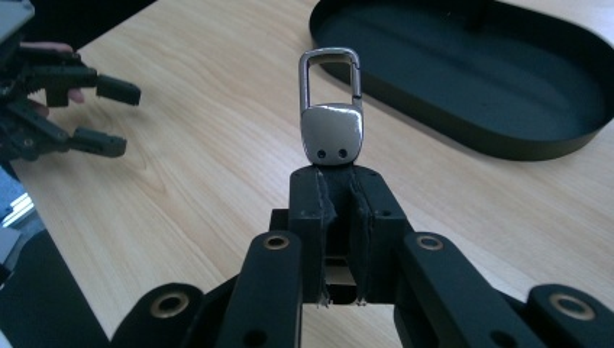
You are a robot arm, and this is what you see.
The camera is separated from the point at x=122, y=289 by 9.9 inches.
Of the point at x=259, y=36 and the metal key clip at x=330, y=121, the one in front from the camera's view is the metal key clip at x=330, y=121.
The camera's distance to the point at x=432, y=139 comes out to 11.0 inches.
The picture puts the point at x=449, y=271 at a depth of 2.4 inches.
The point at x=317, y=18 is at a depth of 14.4 inches.
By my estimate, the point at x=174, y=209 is 11.1 inches from the camera.
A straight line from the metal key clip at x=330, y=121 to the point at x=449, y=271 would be 2.6 inches long.
